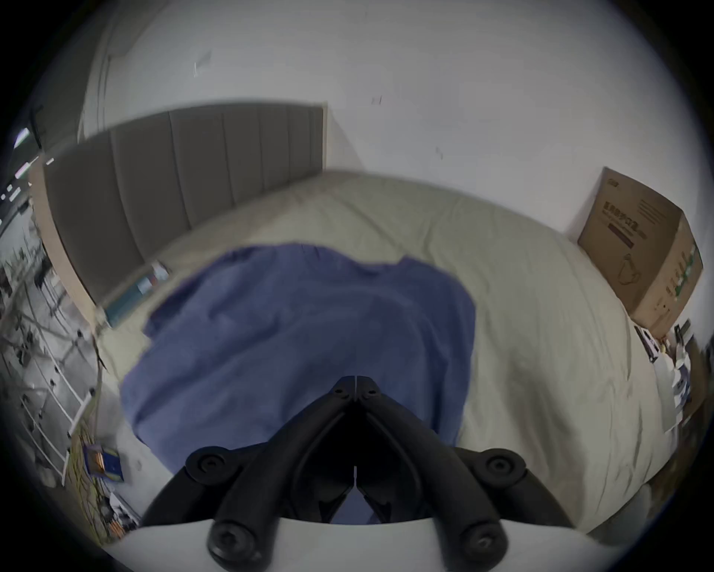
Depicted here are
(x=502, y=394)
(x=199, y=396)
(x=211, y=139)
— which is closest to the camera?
(x=199, y=396)

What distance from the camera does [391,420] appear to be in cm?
6.6

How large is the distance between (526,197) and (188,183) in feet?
4.369

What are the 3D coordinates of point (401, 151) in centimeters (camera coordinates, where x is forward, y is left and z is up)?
(87.6, -21.3, 65.9)

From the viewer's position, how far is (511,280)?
320 millimetres

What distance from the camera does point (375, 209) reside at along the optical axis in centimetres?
46.1

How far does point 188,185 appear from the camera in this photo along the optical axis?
0.378m

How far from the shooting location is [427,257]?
0.339 meters

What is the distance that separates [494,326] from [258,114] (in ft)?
2.693

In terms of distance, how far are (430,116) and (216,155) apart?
2.897 feet

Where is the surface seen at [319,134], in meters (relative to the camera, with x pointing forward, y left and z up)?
(0.843, 0.185, 0.741)

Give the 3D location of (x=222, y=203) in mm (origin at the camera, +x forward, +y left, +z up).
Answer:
(509, 396, 245)

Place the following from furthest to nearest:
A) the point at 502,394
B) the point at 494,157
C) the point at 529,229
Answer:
the point at 494,157 > the point at 529,229 > the point at 502,394

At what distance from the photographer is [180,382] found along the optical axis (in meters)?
0.147

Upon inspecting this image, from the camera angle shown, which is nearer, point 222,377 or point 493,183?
point 222,377

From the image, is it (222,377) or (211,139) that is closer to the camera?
(222,377)

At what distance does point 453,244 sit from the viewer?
379 mm

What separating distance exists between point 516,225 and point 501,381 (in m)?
0.578

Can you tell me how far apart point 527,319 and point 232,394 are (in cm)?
39.0

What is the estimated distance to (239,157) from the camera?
49.8 centimetres

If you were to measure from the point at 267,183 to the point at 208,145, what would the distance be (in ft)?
0.939

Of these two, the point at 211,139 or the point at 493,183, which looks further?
the point at 493,183

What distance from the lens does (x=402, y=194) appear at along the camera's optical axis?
1.848ft
